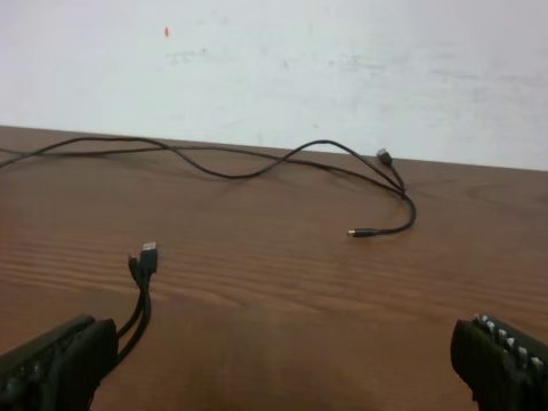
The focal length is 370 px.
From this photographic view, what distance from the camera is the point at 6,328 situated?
0.29m

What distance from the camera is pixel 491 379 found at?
76 millimetres

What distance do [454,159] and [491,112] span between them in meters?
0.09

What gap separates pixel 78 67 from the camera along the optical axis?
1.919 feet

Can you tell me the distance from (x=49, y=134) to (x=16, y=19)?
16.9cm

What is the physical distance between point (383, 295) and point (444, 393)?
0.10 m

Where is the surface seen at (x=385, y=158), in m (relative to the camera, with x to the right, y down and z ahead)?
(0.178, -0.076, 0.588)

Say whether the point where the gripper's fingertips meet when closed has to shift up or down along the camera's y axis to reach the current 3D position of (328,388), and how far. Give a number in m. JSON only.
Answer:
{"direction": "down", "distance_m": 0.095}

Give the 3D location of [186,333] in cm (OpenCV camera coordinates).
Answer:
(-6.9, 10.1, 29.4)

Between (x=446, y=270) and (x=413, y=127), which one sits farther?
(x=413, y=127)

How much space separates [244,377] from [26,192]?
36.9 centimetres

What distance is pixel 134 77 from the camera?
585 mm

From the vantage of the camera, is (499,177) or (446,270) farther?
(499,177)

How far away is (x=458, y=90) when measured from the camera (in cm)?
54.7

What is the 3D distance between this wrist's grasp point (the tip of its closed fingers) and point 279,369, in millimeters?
195

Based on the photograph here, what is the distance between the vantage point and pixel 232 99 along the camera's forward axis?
0.59 metres

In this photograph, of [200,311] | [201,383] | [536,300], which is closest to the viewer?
[201,383]

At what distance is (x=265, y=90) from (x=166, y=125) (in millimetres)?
176

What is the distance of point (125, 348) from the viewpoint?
279 millimetres

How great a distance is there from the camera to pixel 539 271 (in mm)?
380

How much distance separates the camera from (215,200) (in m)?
0.47

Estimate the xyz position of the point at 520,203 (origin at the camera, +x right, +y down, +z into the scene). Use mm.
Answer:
(342, -2, 500)

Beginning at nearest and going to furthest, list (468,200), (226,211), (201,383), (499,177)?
(201,383) → (226,211) → (468,200) → (499,177)

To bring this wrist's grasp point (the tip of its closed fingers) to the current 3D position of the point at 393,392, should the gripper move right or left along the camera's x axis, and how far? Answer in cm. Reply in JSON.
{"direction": "right", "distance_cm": 8.2}

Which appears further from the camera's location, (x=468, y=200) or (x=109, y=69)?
(x=109, y=69)

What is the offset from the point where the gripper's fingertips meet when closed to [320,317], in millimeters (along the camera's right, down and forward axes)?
(37, 61, 218)

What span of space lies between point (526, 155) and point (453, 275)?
13.94 inches
